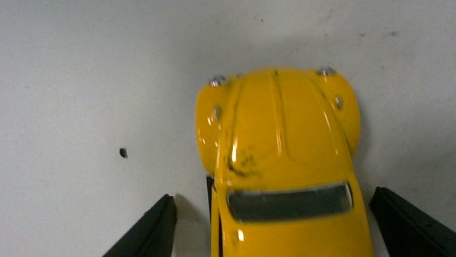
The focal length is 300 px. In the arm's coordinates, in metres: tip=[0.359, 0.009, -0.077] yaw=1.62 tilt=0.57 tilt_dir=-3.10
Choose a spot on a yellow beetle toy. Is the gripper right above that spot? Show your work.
Yellow beetle toy: at (286, 188)
Where the gripper would land: (260, 199)
Offset right in the image ~ 0.004 m
Offset up in the image ~ 0.007 m
Image right, in the arm's axes = (cos(yaw), sin(yaw)) = (cos(1.62), sin(1.62)) = (-0.049, 0.999)
Image up, in the arm's axes = (-sin(yaw), cos(yaw)) = (-0.999, -0.049)
Move = offset right * image right + offset up * image up = 0.004 * (-0.049, 0.999) + 0.007 * (-0.999, -0.049) = (-0.007, 0.004) m
New position = tip + move = (0.359, 0.009) + (-0.007, 0.004) = (0.352, 0.013) m
Length of the move = sqrt((-0.007)**2 + 0.004**2) = 0.008 m
Lined up (within 0.02 m)? 0.008 < 0.02, so yes
